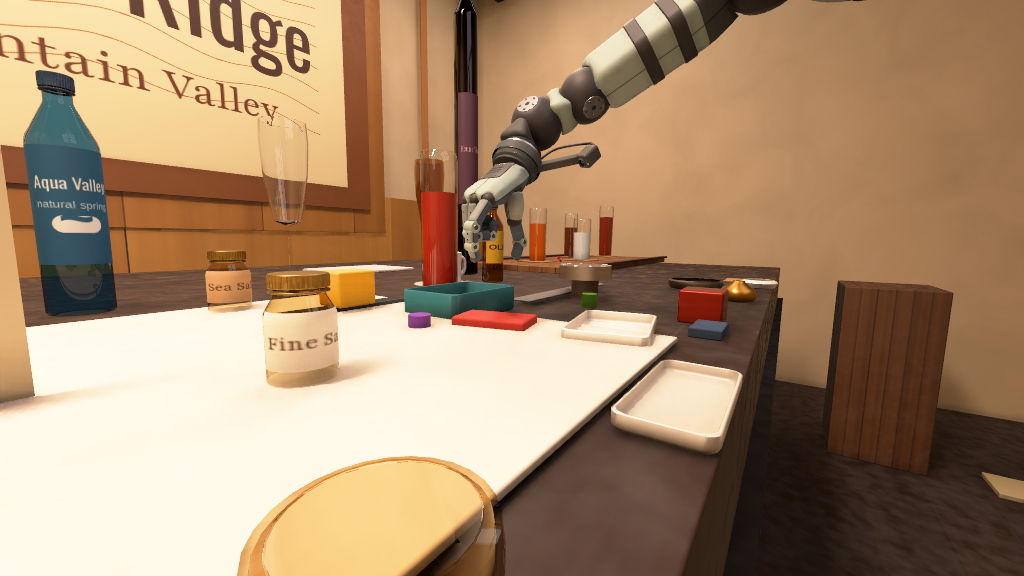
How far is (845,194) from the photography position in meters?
2.28

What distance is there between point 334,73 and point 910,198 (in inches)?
129.17

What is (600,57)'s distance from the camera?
49.7 cm

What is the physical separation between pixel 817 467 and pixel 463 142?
5.860ft

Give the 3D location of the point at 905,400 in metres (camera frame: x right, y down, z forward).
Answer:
(1.492, 0.426, 1.526)

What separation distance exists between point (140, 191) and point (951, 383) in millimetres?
4025

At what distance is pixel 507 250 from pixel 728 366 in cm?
329.8

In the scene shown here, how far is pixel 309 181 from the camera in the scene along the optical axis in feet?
7.64

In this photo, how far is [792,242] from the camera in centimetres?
243.7

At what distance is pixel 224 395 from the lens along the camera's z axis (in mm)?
262

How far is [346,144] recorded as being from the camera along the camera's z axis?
8.214 feet

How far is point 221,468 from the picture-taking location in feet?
0.59

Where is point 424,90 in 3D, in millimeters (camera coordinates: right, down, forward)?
(-656, -1481, 3019)

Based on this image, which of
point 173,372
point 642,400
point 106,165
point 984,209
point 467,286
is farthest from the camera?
point 984,209

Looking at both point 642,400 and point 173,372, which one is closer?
point 642,400

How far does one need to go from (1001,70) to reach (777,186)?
984 millimetres

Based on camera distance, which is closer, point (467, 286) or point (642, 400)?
point (642, 400)

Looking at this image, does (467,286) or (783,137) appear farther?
(783,137)

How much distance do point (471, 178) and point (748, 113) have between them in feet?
7.21

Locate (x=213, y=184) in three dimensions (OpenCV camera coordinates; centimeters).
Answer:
(-144.3, -50.0, 194.6)

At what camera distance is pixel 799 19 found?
2319 millimetres

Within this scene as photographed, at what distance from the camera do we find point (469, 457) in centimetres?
19.1

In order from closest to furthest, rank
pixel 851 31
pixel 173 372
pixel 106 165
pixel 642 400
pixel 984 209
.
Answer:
1. pixel 642 400
2. pixel 173 372
3. pixel 106 165
4. pixel 984 209
5. pixel 851 31
